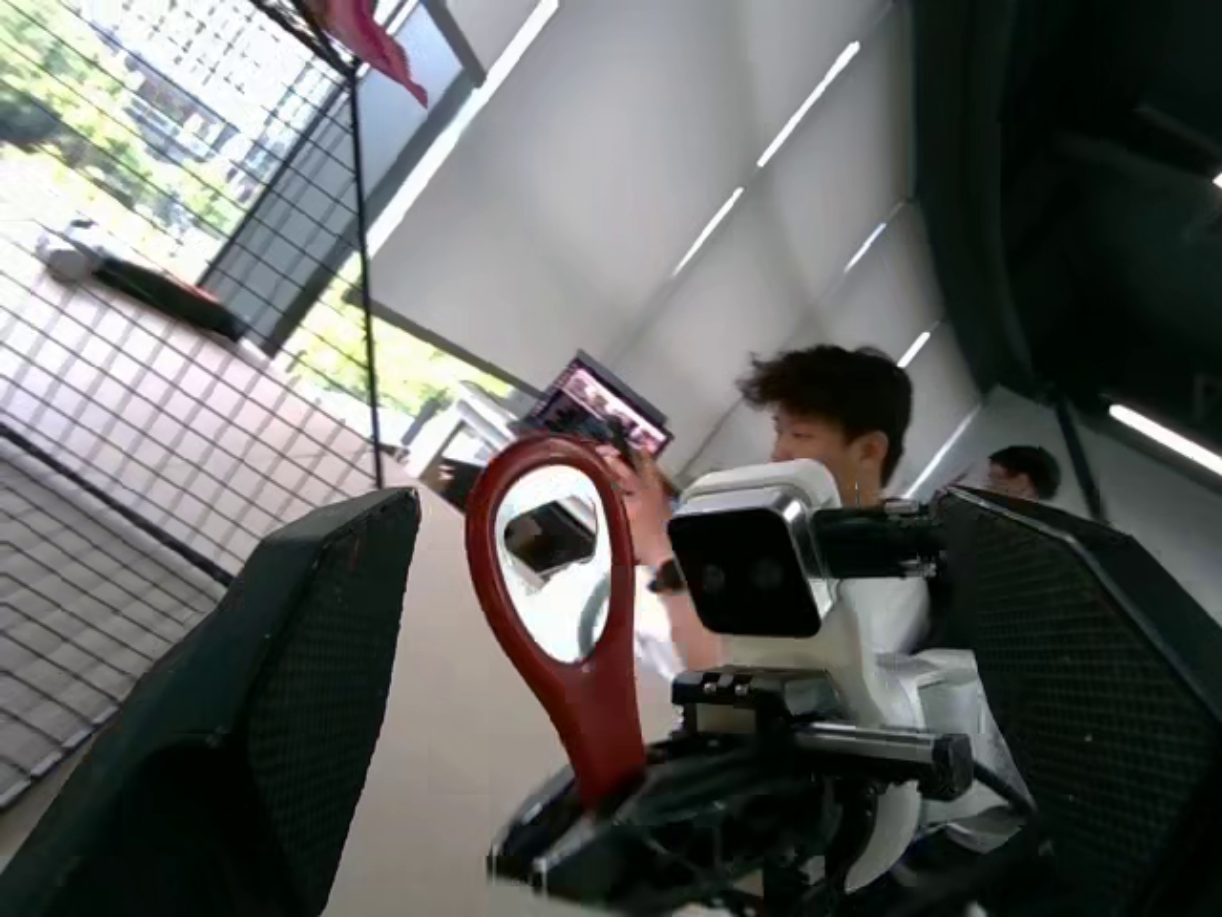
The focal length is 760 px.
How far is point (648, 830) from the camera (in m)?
0.14
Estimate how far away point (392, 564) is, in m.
0.09
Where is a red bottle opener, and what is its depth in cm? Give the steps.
Pixel: (587, 696)
Edge pixels: (529, 438), (595, 802)
Size in the image = √((595 − 529)² + (802 − 438)²) = 370 px
True size ≈ 6.9 cm
Distance = focal length × true size / size in the image = 760 × 6.9 / 370 = 14.2 cm
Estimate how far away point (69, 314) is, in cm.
45.1
